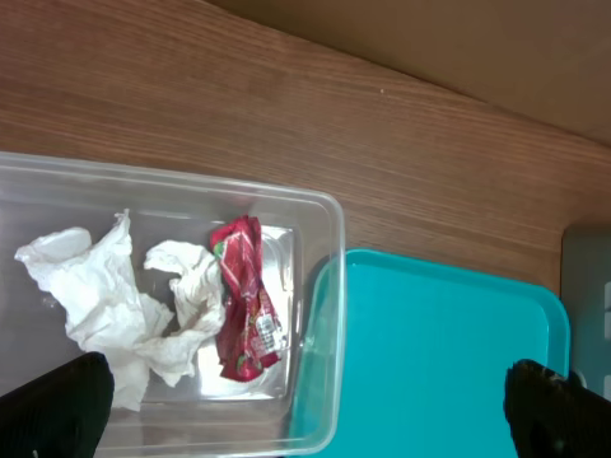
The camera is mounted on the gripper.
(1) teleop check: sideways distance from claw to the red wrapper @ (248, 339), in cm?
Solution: Maybe 5.2 centimetres left.
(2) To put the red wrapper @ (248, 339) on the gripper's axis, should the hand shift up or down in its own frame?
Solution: Move down.
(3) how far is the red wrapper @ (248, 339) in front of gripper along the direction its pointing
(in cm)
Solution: Close to 19.8 centimetres.
